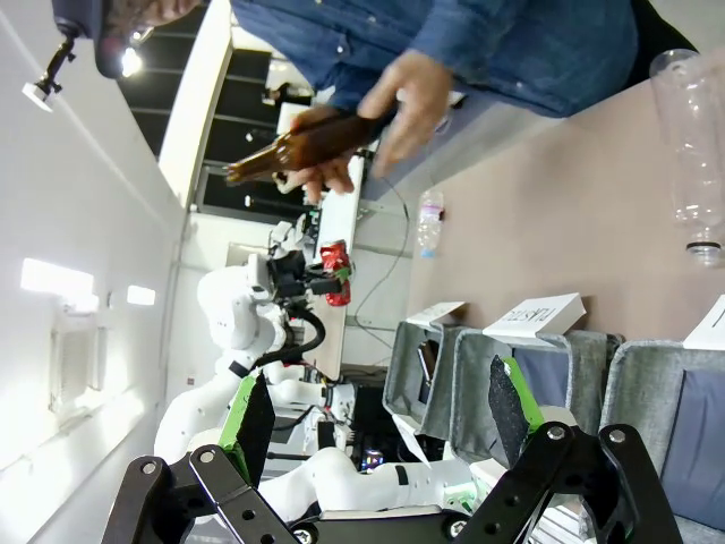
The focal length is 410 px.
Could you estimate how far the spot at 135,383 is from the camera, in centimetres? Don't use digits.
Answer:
three hundred seventy-four centimetres
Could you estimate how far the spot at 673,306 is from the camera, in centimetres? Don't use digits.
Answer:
thirty-eight centimetres
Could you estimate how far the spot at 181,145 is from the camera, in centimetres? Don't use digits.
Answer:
five hundred twenty-five centimetres
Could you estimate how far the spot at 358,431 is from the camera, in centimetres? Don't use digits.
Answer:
two hundred five centimetres
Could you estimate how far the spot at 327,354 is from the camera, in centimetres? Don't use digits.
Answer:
two hundred nine centimetres
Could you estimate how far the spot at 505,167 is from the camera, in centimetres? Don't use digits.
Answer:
seventy-seven centimetres
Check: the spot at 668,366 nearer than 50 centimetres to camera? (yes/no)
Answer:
yes
